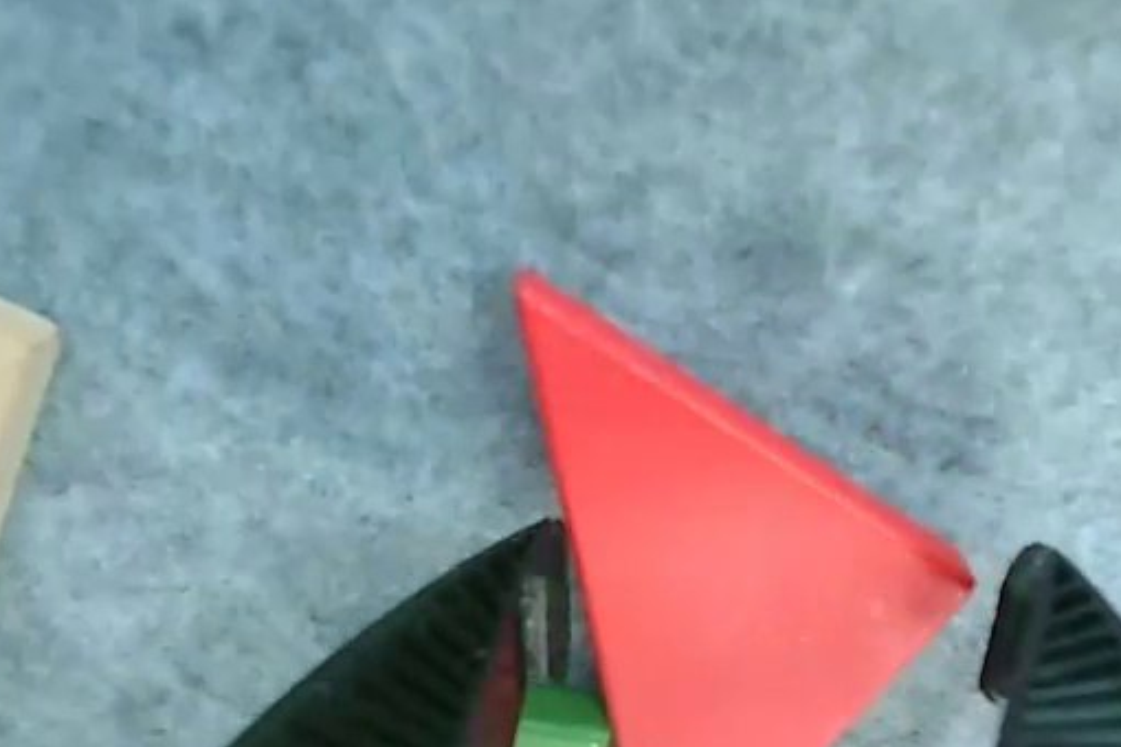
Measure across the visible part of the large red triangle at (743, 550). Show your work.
Physical size ≈ 3.9 cm
Edge pixels: (585, 587), (900, 515)
Size in pixels = √((900 − 585)² + (587 − 515)²) = 323 px
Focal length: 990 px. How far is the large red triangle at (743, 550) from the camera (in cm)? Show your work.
Distance = focal length × physical size / size in pixels = 990 × 3.9 / 323 = 12.0 cm
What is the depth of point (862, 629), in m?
0.120
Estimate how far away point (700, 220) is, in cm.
11.5
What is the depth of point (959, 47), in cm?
11.0
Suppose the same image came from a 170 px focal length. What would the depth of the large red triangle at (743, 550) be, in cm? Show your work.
Distance = focal length × physical size / size in pixels = 170 × 3.9 / 323 = 2.1 cm
